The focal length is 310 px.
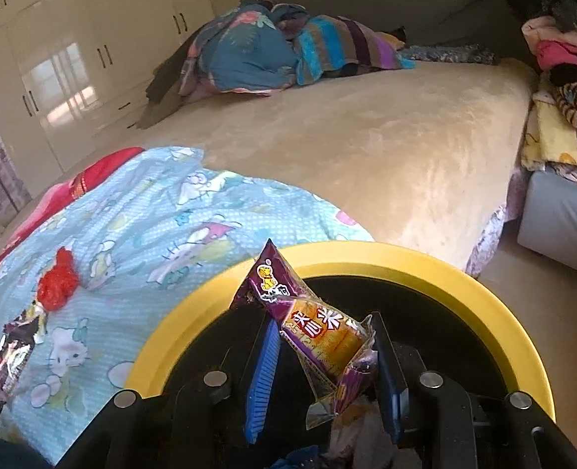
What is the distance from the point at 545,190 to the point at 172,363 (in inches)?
31.03

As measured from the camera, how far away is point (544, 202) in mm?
539

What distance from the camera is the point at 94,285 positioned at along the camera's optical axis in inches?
14.29

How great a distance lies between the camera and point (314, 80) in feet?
3.072

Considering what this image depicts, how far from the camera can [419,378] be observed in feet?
0.235

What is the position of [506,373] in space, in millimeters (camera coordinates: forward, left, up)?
(129, -124, -80)

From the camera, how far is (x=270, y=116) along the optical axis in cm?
75.4

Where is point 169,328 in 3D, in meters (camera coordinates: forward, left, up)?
(0.208, 0.090, -0.068)

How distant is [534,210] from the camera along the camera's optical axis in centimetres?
57.3

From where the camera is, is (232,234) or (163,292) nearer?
(163,292)

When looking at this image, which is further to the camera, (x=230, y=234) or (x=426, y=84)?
(x=426, y=84)

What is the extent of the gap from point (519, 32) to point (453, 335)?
49.16 inches

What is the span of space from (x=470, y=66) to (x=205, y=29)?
111.7 cm

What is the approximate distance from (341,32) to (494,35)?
0.624 metres

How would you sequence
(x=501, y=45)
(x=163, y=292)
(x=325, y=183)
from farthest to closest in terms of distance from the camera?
(x=501, y=45) > (x=325, y=183) > (x=163, y=292)

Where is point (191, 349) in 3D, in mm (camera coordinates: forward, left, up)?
(211, 75, -85)

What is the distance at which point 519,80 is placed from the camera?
614 mm

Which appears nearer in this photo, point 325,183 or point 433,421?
point 433,421

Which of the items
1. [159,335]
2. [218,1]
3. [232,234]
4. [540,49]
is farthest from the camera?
[218,1]

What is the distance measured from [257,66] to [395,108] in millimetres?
601

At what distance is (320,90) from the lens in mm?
842

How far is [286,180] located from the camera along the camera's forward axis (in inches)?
16.76

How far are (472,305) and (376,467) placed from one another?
0.229m
